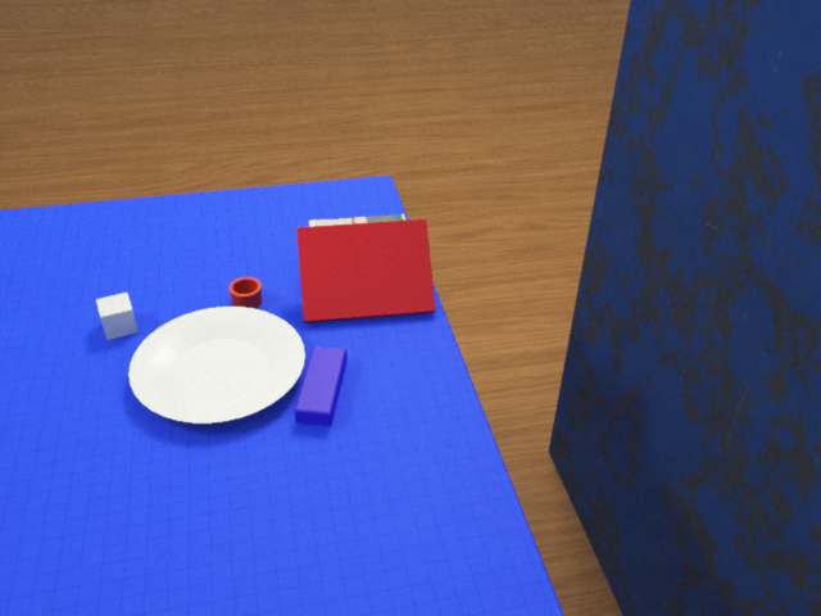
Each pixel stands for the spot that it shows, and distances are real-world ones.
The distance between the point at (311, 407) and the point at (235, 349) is 12.5 cm.
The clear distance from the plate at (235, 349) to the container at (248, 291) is 1.2 cm.
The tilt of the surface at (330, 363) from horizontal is 0 deg.
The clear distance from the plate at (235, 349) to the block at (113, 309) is 2.9 cm.
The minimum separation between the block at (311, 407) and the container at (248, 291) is 10.3 cm.
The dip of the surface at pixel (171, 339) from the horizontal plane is 18 deg.
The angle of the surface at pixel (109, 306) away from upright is 90 deg.
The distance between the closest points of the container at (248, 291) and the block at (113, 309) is 9.8 cm.
